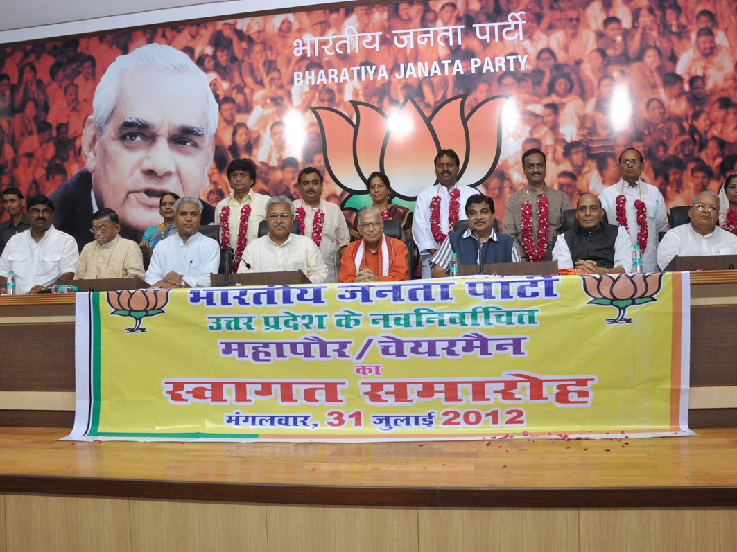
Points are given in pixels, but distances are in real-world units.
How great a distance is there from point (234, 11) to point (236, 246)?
237 centimetres

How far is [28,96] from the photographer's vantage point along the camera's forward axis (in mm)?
6108

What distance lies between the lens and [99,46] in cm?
599

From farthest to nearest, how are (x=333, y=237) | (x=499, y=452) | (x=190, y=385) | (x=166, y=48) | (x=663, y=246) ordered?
(x=166, y=48), (x=333, y=237), (x=663, y=246), (x=190, y=385), (x=499, y=452)

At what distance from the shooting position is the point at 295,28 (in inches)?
221

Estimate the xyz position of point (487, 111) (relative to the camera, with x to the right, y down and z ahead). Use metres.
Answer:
(1.05, -1.44, 5.33)

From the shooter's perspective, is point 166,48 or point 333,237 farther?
point 166,48

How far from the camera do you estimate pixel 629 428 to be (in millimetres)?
2520

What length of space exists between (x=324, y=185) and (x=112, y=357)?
3.06 meters

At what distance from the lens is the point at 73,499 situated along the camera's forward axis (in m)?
2.18

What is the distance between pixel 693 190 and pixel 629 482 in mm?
3893

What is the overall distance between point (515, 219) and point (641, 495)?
9.59ft

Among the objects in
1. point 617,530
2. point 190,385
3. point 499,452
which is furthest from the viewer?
point 190,385

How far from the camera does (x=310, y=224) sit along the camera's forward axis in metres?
4.84

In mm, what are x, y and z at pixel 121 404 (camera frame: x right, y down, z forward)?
(-1156, 604, 2886)

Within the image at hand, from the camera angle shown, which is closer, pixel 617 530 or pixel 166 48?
pixel 617 530

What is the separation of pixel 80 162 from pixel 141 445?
166 inches

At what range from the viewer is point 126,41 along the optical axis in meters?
5.93

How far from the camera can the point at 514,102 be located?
528 centimetres

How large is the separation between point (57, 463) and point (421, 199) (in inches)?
127

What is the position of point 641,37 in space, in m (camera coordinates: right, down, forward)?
(2.30, -2.01, 5.08)

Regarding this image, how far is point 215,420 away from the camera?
9.08 feet

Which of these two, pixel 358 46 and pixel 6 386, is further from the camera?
pixel 358 46
